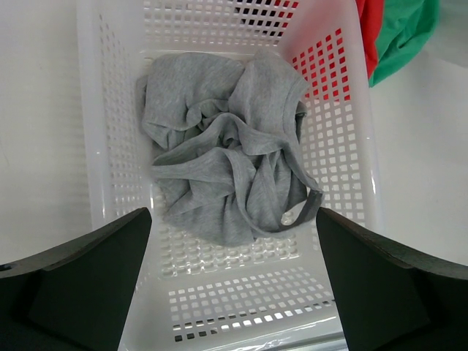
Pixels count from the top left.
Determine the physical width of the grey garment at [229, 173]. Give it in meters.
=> Looks like 0.151 meters.
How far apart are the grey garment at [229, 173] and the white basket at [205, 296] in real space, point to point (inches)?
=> The distance is about 5.3 inches.
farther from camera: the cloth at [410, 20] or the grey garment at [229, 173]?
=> That would be the cloth.
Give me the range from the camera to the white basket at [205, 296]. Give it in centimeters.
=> About 30.5 centimeters.
